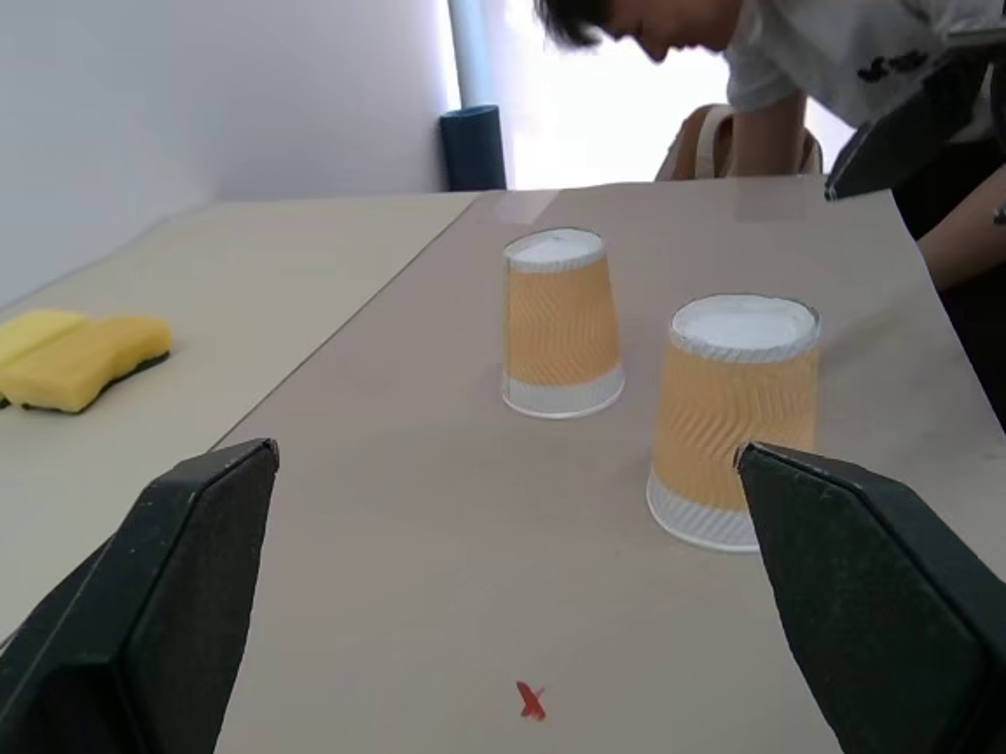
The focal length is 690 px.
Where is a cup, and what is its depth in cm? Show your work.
Location: (739, 383)
Edges: (719, 548), (754, 296)
Apparent size = √((754 - 719)² + (548 - 296)²) = 254 px
Real size ≈ 10.0 cm
Distance = focal length · real size / apparent size = 690 · 10.0 / 254 = 27.2 cm
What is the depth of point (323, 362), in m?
0.461
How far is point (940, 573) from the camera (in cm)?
6.4
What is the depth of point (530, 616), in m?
0.252
